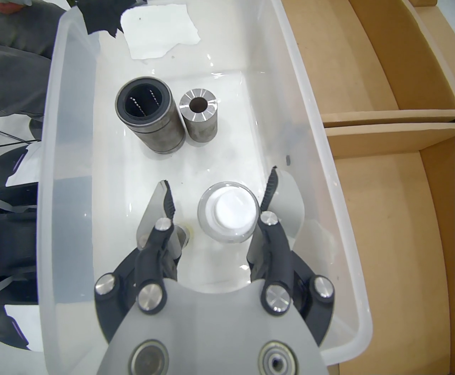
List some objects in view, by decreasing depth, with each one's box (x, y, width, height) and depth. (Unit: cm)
- translucent plastic bin: [38, 0, 334, 375]; 20.4 cm
- hollow metal cylinder: [179, 88, 39, 54]; 17.8 cm
- hollow metal cylinder: [116, 77, 70, 77]; 17.7 cm
- torn white paper: [121, 4, 79, 55]; 16.7 cm

